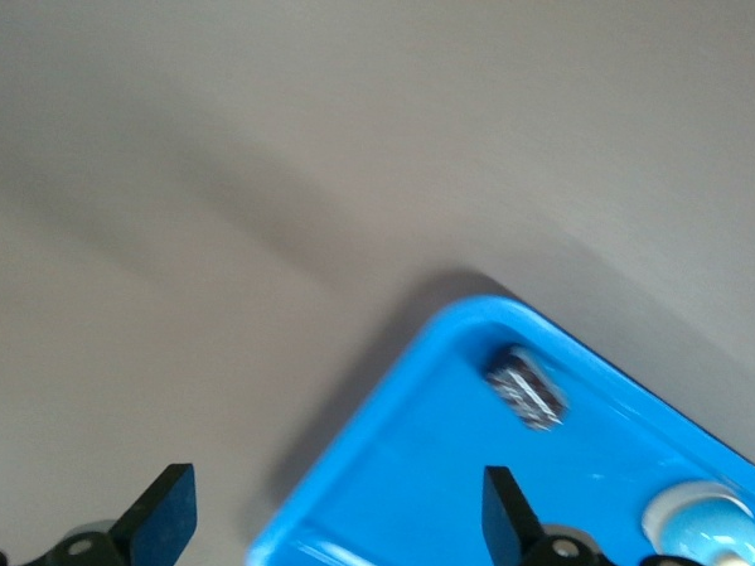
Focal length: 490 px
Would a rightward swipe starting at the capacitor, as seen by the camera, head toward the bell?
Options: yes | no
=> yes
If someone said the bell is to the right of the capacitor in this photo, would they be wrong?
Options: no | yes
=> no
